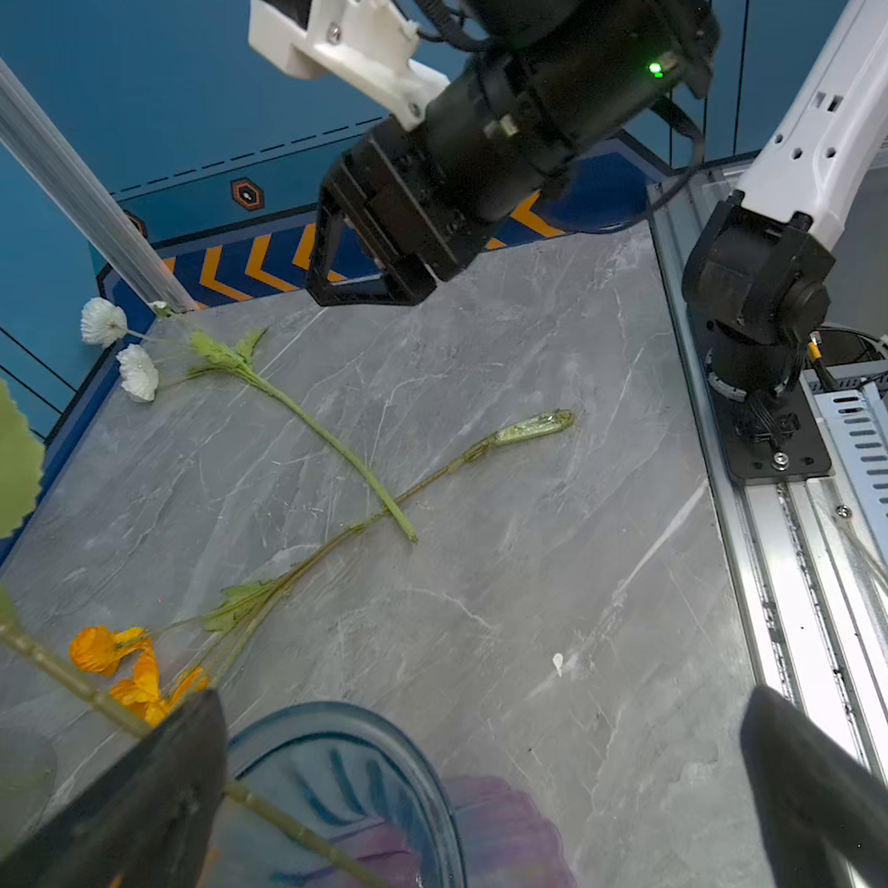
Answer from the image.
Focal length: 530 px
With respect to the fingers, the stem at <333, 856> is located on the left.
Projected onto the approach axis, the distance from the fingertips to the stem at <333, 856> comes to 1.4 in.
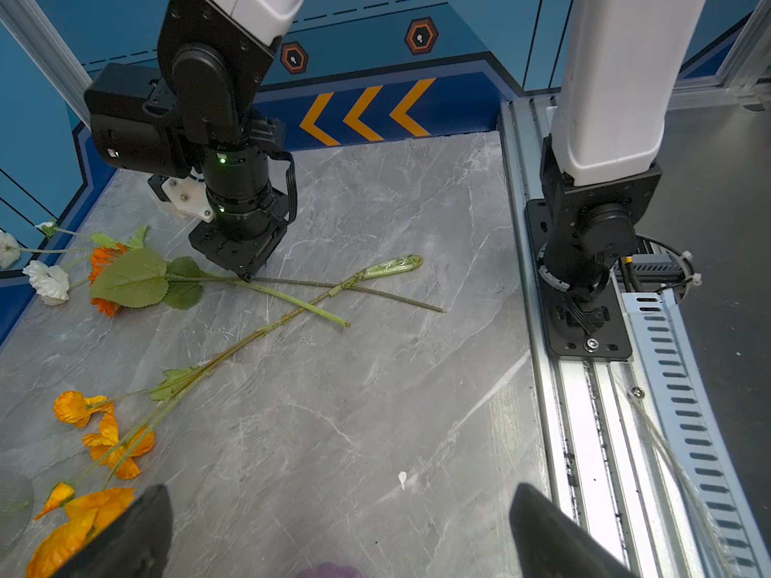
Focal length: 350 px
With respect to the fingers, the orange flower at <103, 442> is located on the left.
Projected onto the approach axis, the distance from the fingertips to the leafy orange bloom at <76, 407> comes to 9.5 in.
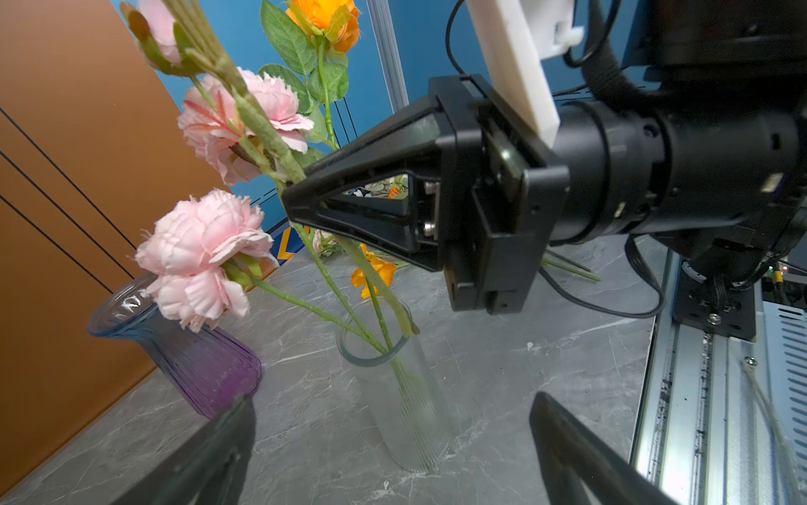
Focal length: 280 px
With respect to the fingers, the vase at <211, 367> is located on the left.
Projected onto the approach axis, the distance from the fingertips to the orange bloom at <349, 35> comes to 10.5 in.
